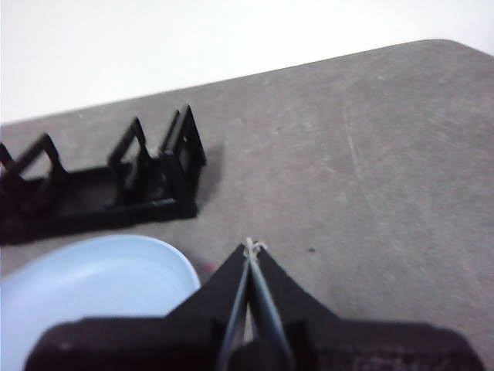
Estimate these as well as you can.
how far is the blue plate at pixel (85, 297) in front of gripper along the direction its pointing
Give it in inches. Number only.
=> 5
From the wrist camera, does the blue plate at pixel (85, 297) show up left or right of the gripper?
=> left
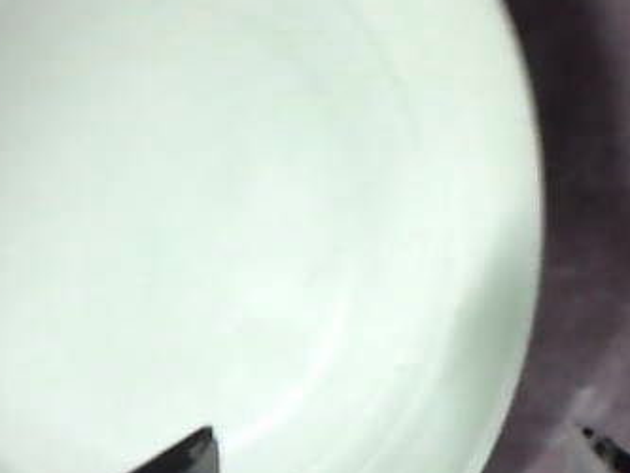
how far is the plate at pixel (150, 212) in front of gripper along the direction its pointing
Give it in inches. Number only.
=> 3
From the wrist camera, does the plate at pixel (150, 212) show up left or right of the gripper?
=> left
